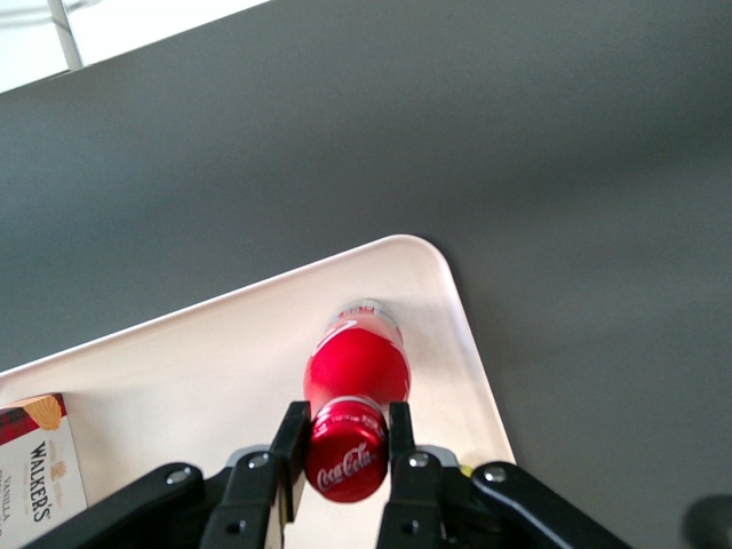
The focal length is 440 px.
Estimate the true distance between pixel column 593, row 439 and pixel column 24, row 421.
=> 38.3 centimeters
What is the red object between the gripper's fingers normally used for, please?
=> It is normally used for holding a soft drink.
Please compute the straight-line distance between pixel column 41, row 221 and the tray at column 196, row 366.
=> 15.9 centimeters
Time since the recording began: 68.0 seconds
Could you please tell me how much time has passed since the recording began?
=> 68.0 seconds have passed since the recording began.
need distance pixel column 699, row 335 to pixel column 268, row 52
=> 36.6 centimeters
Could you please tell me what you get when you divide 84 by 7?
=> Dividing 84 by 7 gives 12.
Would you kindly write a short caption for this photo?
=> A black gripper reaches for a red Coca-Cola bottle on a pale tray, with a Walker's box nearby.
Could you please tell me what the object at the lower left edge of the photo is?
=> It is a box with the Walker's name and the word vanilla on it.
